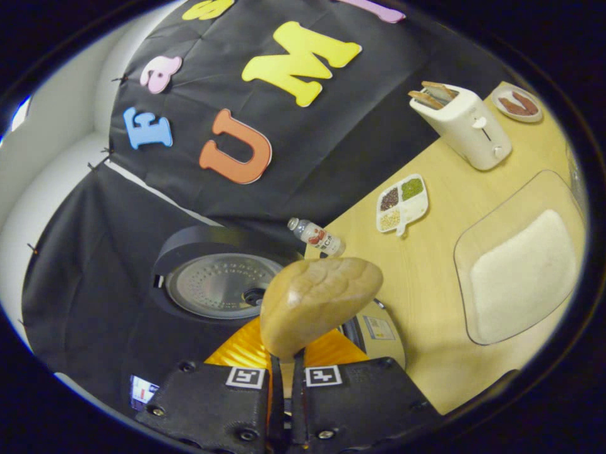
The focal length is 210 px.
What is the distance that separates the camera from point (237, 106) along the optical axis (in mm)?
586

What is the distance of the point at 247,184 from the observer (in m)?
0.791

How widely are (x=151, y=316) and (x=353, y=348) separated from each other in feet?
3.603

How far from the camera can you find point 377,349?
222mm

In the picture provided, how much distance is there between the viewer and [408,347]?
260mm

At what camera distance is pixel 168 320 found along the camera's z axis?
0.762m

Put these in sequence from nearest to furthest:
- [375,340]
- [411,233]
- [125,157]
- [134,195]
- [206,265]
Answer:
[375,340]
[206,265]
[411,233]
[125,157]
[134,195]

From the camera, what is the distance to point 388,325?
0.282m

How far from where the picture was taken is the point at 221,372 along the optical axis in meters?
0.063

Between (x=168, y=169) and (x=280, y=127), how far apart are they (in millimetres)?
600

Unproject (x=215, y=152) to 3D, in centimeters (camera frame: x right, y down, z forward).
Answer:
(-34.6, -34.6, 71.5)

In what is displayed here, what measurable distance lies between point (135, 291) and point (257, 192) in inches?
34.38

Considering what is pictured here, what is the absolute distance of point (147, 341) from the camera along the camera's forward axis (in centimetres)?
62.9

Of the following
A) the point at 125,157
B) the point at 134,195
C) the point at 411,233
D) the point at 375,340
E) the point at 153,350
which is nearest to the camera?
the point at 375,340

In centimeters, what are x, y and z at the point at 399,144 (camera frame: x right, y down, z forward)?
(33.7, -31.8, 58.6)

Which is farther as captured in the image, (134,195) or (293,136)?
(134,195)

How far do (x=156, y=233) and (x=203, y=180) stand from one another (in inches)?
19.06

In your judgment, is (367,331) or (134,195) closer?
(367,331)

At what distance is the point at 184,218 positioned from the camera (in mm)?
985

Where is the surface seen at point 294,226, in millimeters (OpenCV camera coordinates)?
(-25, -3, 598)

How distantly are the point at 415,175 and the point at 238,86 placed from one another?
26.63 inches

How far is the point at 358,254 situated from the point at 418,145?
1.568 feet

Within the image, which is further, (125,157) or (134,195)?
(134,195)
